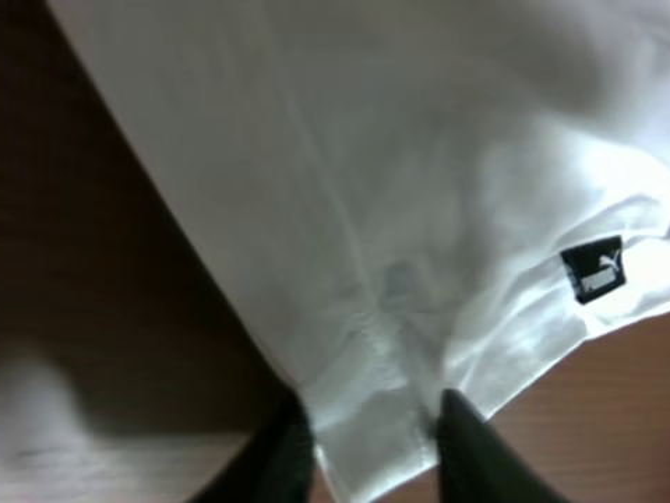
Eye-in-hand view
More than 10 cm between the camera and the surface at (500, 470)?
No
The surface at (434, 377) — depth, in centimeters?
10.7 cm, roughly.
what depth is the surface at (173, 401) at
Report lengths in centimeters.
Looks like 8.3 cm.
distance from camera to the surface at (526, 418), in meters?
0.132 m, roughly.
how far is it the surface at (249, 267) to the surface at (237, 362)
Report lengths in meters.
Estimated: 0.018 m.
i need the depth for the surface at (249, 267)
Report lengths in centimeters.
Its depth is about 8.4 cm.
